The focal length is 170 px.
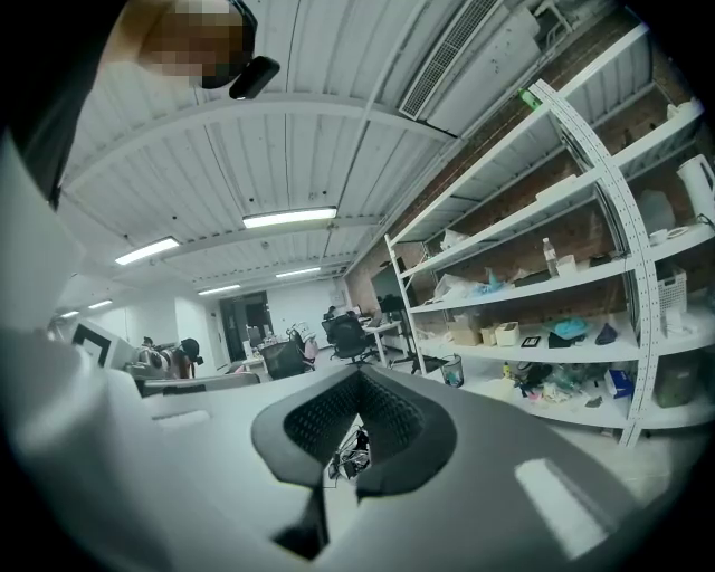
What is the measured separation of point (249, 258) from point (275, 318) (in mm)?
2058

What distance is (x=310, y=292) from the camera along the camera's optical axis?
5088mm

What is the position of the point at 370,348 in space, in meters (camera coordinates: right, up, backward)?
(0.238, -1.509, -3.664)

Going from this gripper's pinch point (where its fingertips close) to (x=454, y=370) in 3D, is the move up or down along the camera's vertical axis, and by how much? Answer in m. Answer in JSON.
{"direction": "down", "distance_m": 0.765}

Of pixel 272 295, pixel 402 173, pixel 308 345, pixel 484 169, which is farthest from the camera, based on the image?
pixel 272 295

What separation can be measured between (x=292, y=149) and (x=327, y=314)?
155.94 inches

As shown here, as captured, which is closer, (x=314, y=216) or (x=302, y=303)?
(x=314, y=216)

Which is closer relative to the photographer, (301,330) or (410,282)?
(410,282)

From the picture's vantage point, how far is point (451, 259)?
1731 mm

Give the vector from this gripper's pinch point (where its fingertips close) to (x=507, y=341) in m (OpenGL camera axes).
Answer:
(1.049, -0.367, -0.813)

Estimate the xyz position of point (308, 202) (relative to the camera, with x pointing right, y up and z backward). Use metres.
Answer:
(-0.749, 1.163, -2.276)

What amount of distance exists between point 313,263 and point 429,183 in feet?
11.10

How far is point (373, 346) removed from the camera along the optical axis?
3.77m

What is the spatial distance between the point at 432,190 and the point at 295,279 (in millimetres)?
4246

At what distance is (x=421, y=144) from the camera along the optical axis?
1628 millimetres

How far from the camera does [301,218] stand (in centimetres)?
197.5

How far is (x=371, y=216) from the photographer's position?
3.09 metres

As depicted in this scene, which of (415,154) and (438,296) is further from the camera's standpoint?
(415,154)

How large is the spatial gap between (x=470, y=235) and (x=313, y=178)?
1.95 meters

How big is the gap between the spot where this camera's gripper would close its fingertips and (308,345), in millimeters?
3063

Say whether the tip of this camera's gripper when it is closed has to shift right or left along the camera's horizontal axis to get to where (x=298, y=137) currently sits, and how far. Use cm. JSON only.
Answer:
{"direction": "left", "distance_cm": 58.2}

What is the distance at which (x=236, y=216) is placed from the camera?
2.01 m

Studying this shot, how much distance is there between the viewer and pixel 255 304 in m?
4.70

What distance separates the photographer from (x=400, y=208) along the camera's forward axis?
2.42m

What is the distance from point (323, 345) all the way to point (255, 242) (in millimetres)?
3496

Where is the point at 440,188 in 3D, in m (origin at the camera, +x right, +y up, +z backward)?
(0.981, 1.138, -1.769)

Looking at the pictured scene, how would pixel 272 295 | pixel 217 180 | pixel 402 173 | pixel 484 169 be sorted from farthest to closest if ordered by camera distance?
pixel 272 295, pixel 402 173, pixel 217 180, pixel 484 169
